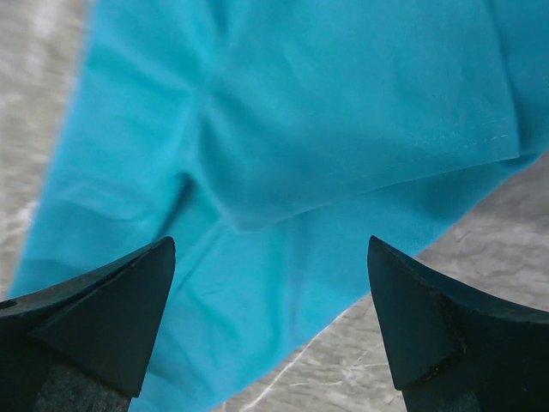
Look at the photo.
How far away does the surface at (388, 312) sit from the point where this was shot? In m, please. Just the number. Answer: 0.119
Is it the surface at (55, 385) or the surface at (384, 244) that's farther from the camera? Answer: surface at (384, 244)
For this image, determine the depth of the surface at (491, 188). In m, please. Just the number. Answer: 0.166
